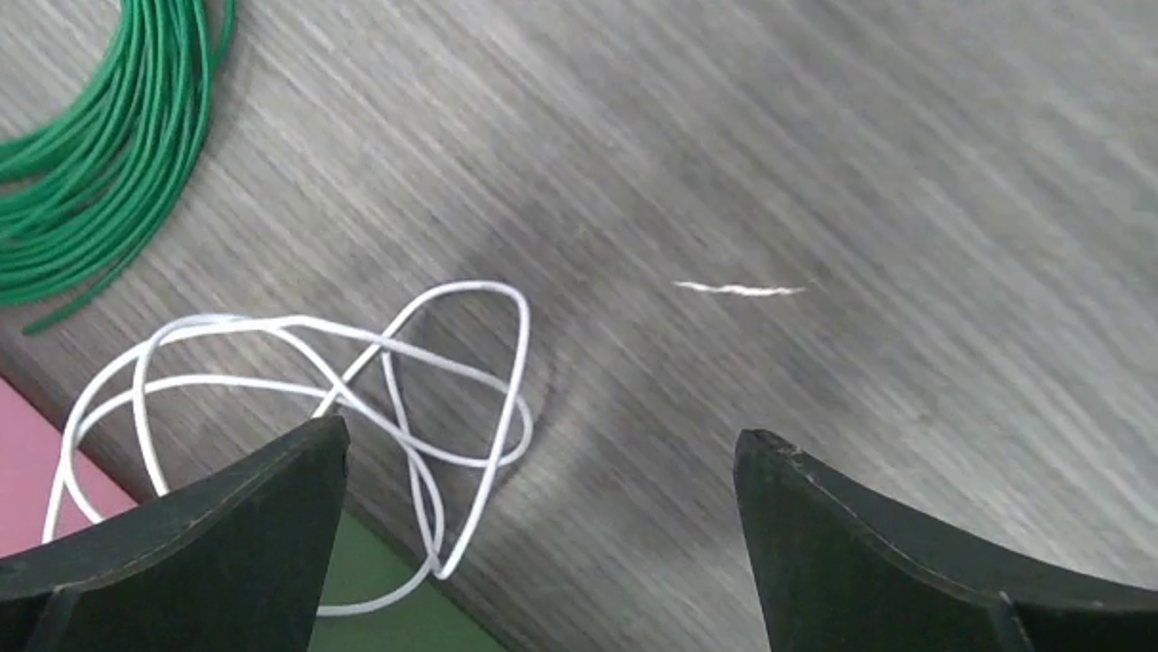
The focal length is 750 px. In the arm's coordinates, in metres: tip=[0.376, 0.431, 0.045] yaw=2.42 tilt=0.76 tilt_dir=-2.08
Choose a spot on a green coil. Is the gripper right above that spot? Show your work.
Green coil: pixel (46, 210)
Spot straight below the gripper: (557, 417)
Offset right in the image: about -0.121 m
Offset up in the image: about 0.047 m
Image right, in the arm's axes = (cos(yaw), sin(yaw)) = (cos(2.42), sin(2.42)) = (-0.751, 0.661)
Image up, in the arm's axes = (-sin(yaw), cos(yaw)) = (-0.661, -0.751)
Move = offset right * image right + offset up * image up = -0.121 * (-0.751, 0.661) + 0.047 * (-0.661, -0.751) = (0.060, -0.115) m
New position = tip + move = (0.376, 0.431) + (0.060, -0.115) = (0.436, 0.316) m
Length of the move = sqrt(0.060^2 + (-0.115)^2) = 0.130 m
Lined up (within 0.02 m)? 0.130 >= 0.02, so no
